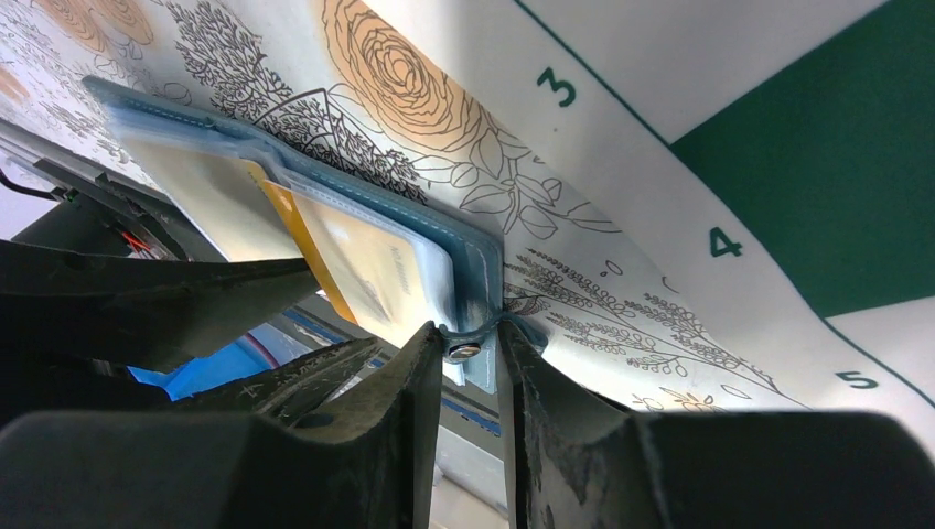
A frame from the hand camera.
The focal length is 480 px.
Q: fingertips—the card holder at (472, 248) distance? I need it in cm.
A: Around 3.7 centimetres, I'd say.
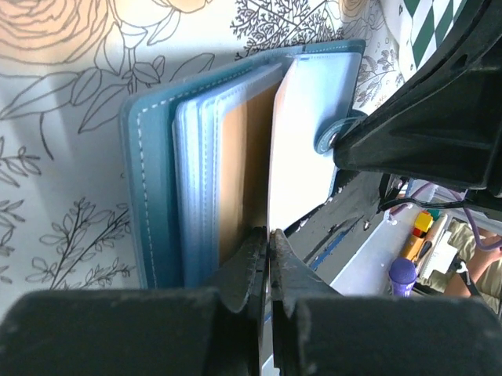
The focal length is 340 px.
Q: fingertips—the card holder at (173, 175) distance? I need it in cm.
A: Around 6.6 centimetres, I'd say.
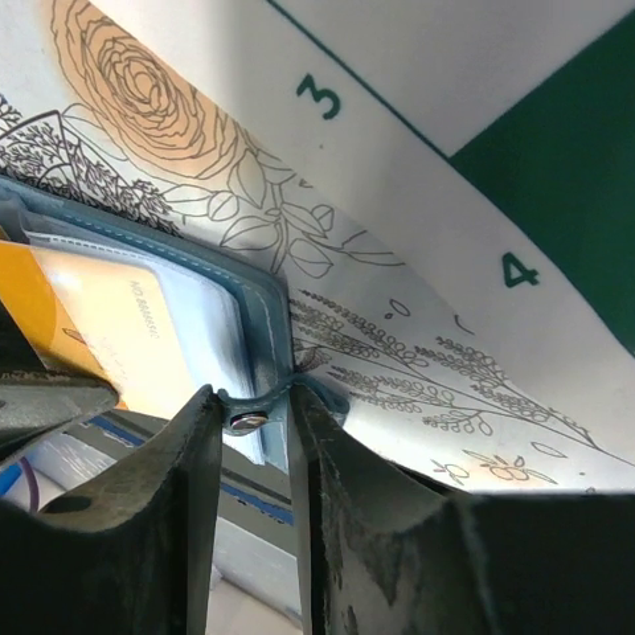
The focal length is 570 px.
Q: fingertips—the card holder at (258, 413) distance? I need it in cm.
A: Around 0.7 centimetres, I'd say.
